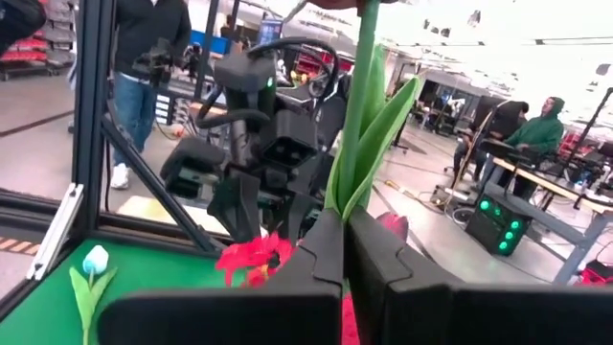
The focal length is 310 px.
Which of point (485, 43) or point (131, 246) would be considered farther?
point (485, 43)

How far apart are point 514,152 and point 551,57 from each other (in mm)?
1836

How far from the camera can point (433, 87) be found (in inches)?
203.52

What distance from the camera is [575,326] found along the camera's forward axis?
35mm

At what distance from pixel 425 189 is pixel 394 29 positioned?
2.692 metres

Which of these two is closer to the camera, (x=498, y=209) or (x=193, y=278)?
(x=193, y=278)

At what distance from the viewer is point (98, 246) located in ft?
1.712

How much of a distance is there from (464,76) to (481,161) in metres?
1.839

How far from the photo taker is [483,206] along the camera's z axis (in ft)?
10.774

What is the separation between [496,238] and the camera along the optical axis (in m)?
3.014

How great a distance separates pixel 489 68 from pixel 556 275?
10.806ft

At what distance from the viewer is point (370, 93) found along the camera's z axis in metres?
0.104

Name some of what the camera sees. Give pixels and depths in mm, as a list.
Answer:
- green stem (352, 144): 101 mm

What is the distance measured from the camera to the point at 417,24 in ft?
16.258

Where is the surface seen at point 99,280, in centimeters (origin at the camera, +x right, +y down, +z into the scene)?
(-32.2, 17.3, 48.1)

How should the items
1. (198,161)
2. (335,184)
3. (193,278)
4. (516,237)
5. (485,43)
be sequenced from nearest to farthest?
(335,184) < (198,161) < (193,278) < (516,237) < (485,43)

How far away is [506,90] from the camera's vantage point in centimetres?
462.5

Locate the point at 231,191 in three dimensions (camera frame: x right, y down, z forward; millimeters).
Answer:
(-67, 19, 283)
